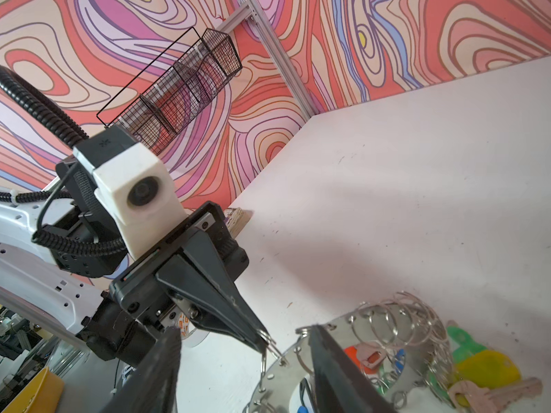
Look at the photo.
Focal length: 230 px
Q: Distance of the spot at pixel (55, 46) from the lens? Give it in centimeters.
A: It's 48.6 centimeters away.
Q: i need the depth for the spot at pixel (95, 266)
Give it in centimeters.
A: Maybe 23.8 centimeters.
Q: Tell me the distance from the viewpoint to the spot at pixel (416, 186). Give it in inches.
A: Estimated at 14.3 inches.
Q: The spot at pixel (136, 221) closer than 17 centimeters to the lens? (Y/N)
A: Y
